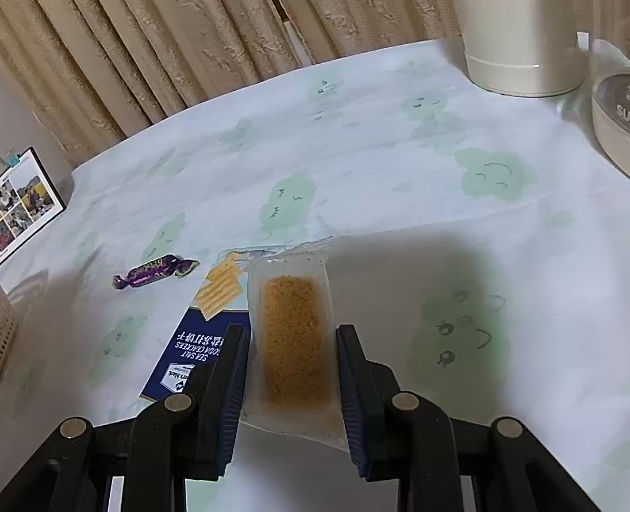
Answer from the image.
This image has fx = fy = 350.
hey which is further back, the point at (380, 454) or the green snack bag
Not in this picture
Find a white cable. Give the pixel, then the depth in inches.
Not in view
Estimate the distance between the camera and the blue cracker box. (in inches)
6.8
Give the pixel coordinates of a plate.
Not in view
